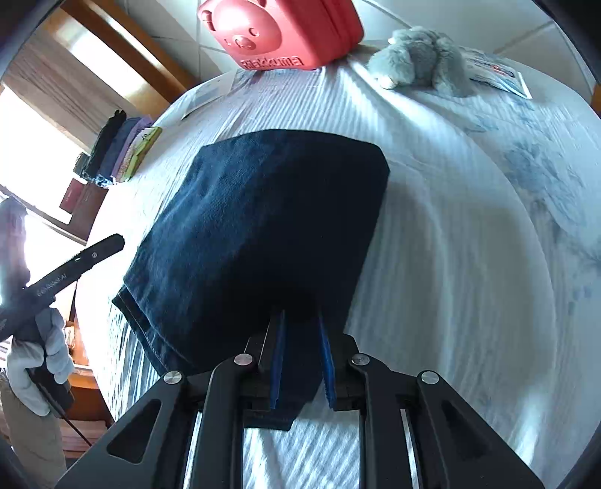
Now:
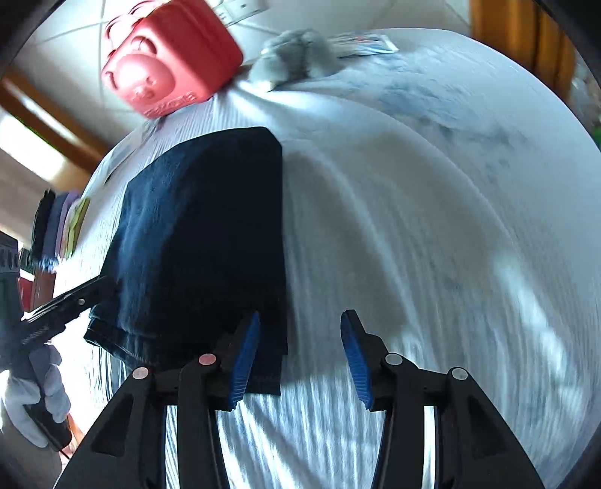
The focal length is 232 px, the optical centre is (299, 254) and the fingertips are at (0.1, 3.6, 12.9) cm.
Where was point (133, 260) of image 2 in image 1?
[179, 253]
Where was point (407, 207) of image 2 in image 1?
[490, 305]
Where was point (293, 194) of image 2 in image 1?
[386, 233]
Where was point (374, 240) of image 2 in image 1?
[445, 328]
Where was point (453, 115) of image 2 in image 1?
[567, 212]
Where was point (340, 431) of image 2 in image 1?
[327, 472]
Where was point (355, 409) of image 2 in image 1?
[349, 461]
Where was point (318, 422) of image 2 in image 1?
[312, 458]
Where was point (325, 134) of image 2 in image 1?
[440, 174]
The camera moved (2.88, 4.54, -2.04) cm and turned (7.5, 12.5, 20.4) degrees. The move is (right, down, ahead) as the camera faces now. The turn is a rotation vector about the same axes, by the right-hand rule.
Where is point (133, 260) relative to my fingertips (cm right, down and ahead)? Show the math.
In image 1: (179, 253)
Lens distortion: large, but it has little effect on this depth
Corrected for the turn = (179, 253) rotated by (-7.5, -12.5, -20.4) degrees = (118, 345)
Parallax in y = 345 - 260 = 85 px
Pixels from centre = 345 - 254 = 91 px
Depth = (focal length * move down - pixels from centre * move ahead) / parallax = (232 * 4.54 - 91 * (-2.04)) / 85 = (1053.28 - (-185.64)) / 85 = 1238.92 / 85 = 14.6 cm
Right of the camera ~ -12.8 cm
Down from the camera ~ 0.5 cm
Offset = (right, down, depth) - fingertips = (-12.8, 0.5, 14.6) - (0.1, 3.6, 12.9) = (-12.9, -3.1, 1.7) cm
Between the fingers? no
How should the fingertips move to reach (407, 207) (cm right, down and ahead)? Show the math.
In image 1: (490, 305)
Lens distortion: large, but it has little effect on this depth
Corrected for the turn = (490, 305) rotated by (-7.5, -12.5, -20.4) degrees = (430, 274)
Parallax in y = 274 - 207 = 67 px
Pixels from centre = 274 - 254 = 20 px
Depth = (focal length * move down - pixels from centre * move ahead) / parallax = (232 * 4.54 - 20 * (-2.04)) / 67 = (1053.28 - (-40.8)) / 67 = 1094.08 / 67 = 16.3 cm
Right of the camera ~ 8.4 cm
Down from the camera ~ -3.7 cm
Offset = (right, down, depth) - fingertips = (8.4, -3.7, 16.3) - (0.1, 3.6, 12.9) = (8.3, -7.3, 3.4) cm
Between the fingers? no
